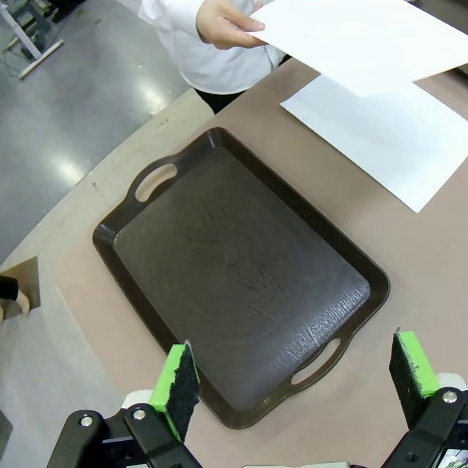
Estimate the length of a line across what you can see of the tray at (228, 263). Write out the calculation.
Physical size: about 29.1 cm
Edges: (161, 345), (305, 200)
Size in the image = sqrt((305 - 161)^2 + (345 - 200)^2) = 204 px
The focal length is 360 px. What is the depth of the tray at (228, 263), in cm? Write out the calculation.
Distance = focal length * physical size / size in the image = 360 * 29.1 / 204 = 51.4 cm
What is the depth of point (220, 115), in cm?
62.8
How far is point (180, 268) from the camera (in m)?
0.528
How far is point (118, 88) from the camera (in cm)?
197.9
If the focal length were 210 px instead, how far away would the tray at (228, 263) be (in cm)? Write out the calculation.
Distance = focal length * physical size / size in the image = 210 * 29.1 / 204 = 30.0 cm
